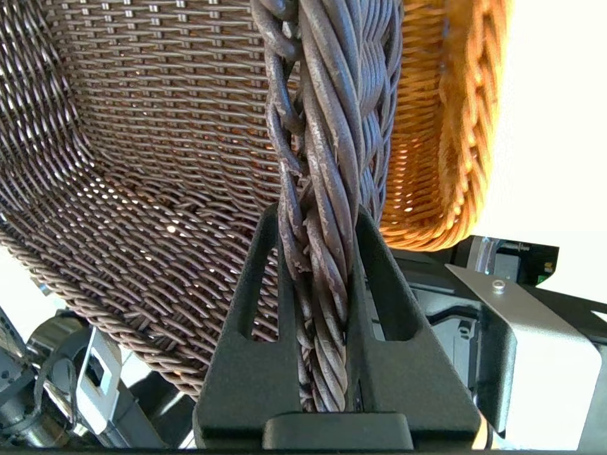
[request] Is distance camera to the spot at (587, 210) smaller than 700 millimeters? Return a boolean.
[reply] True
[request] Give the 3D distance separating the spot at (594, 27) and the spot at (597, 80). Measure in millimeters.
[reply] Approximately 29 millimeters
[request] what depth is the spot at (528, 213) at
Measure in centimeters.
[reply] Approximately 30 centimeters
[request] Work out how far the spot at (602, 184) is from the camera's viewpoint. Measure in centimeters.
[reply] Approximately 28 centimeters
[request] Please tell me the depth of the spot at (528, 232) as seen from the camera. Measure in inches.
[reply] Approximately 12 inches
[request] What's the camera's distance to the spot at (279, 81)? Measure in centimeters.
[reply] Approximately 11 centimeters
